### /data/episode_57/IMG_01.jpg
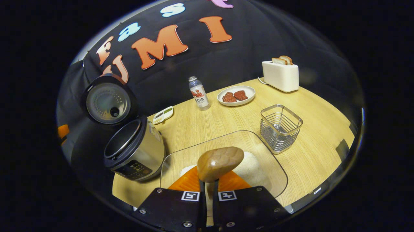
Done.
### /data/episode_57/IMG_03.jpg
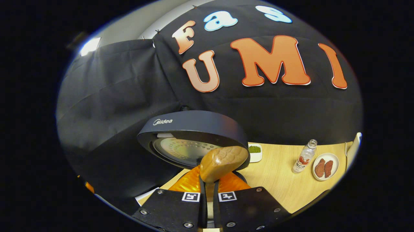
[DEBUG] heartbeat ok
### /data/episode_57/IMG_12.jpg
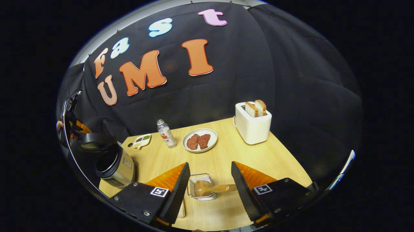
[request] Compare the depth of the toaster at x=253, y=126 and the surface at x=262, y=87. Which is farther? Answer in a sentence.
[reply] The surface at x=262, y=87 is further.
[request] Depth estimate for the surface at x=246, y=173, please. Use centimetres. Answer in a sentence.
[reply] The depth is 10.1 cm.
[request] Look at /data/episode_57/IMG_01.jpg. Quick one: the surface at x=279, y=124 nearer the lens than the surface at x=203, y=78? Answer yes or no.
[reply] yes
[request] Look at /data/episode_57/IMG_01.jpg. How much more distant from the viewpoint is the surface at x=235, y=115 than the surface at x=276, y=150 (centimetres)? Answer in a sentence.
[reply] The surface at x=235, y=115 is farther by 21.1 cm.
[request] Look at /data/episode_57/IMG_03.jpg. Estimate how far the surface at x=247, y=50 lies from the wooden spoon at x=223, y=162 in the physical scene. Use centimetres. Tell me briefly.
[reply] Best guess: 57.5 cm.
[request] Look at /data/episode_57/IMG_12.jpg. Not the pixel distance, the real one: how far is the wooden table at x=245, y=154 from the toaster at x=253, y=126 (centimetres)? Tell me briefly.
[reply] Close to 14.4 cm.
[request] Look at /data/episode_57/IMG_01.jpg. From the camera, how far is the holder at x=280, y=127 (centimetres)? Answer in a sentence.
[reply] Its depth is about 26.0 cm.
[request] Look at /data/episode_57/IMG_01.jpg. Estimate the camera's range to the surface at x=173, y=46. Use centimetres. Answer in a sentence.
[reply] It's about 50.1 cm away.
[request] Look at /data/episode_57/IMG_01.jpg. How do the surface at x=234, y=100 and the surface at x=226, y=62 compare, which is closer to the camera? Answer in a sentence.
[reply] The surface at x=234, y=100 is closest.
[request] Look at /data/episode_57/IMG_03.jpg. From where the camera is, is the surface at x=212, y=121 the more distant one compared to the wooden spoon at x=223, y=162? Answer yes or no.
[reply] yes
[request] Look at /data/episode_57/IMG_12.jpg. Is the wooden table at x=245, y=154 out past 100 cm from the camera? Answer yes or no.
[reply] no
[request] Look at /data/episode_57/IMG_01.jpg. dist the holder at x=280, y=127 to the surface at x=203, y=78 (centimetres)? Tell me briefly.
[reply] Roughly 60.3 cm.
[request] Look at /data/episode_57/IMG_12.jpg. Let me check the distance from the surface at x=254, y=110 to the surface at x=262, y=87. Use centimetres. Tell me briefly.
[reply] Somewhere around 41.6 cm.
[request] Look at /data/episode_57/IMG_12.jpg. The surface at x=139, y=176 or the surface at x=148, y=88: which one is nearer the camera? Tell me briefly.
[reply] The surface at x=139, y=176.
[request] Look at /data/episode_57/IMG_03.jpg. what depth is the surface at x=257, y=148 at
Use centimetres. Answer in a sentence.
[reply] The depth is 53.0 cm.
